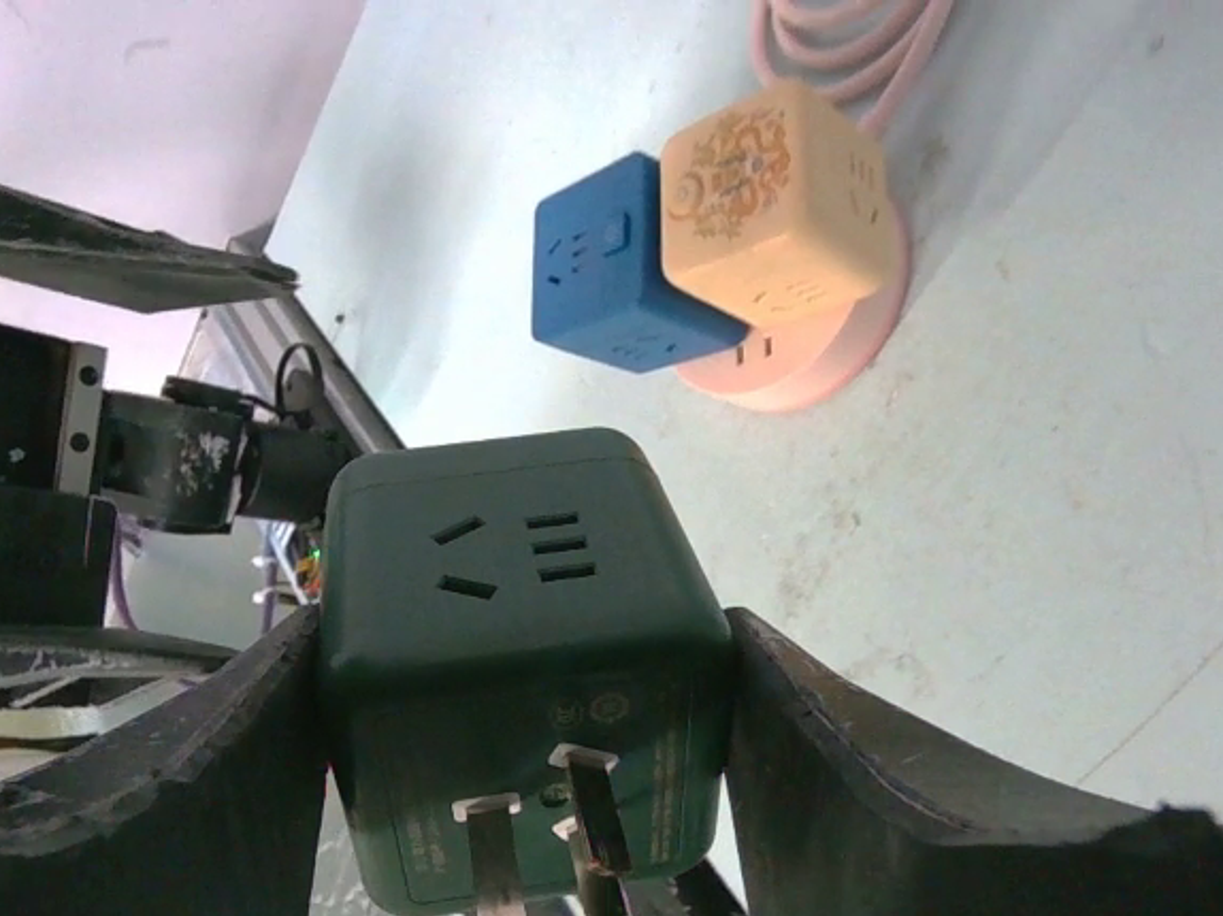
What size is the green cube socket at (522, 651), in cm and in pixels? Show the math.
Actual span ≈ 7.2 cm
Opposite edges: (489, 441), (562, 893)
Span in the image = √((562 - 489)² + (893 - 441)²) = 458 px
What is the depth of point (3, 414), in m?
0.260
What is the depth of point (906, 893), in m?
0.071
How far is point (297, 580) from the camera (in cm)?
64.2
